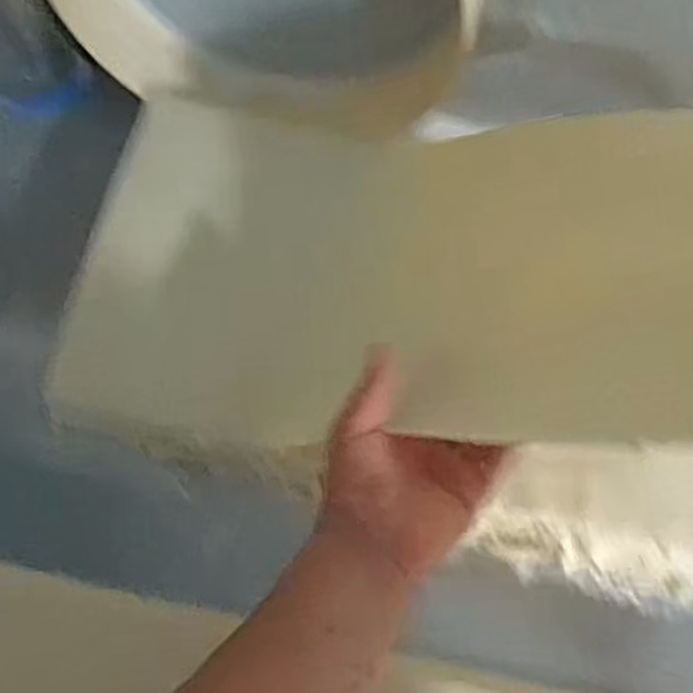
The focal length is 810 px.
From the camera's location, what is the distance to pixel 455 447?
1.530 ft

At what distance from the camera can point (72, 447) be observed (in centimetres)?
55.0

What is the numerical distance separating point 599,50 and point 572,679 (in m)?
0.469

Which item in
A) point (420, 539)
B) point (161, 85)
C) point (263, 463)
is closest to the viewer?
point (420, 539)

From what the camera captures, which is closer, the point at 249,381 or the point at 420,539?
the point at 420,539

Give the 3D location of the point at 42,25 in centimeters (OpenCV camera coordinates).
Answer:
(-23.3, -24.6, 59.8)

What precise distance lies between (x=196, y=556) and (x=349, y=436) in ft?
0.557

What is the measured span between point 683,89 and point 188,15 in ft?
1.252

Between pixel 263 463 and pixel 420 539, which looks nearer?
pixel 420 539

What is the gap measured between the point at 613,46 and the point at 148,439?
434 millimetres

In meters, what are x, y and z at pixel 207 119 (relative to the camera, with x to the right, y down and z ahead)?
(-0.108, -0.177, 0.613)

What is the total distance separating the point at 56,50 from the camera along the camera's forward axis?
2.044ft

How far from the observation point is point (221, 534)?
0.547 m

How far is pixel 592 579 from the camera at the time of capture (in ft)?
1.771

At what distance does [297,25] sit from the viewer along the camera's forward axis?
2.032 feet

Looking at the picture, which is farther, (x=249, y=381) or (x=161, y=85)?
(x=161, y=85)

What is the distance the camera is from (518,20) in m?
0.553

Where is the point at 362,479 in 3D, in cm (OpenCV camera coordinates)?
(0.9, 7.0, 43.9)

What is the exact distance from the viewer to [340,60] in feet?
2.090

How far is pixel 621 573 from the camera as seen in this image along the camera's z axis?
1.769 feet

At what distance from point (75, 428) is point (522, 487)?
300 millimetres

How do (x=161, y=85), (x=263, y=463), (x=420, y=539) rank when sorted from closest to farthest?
(x=420, y=539) < (x=263, y=463) < (x=161, y=85)

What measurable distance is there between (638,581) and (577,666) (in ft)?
0.391
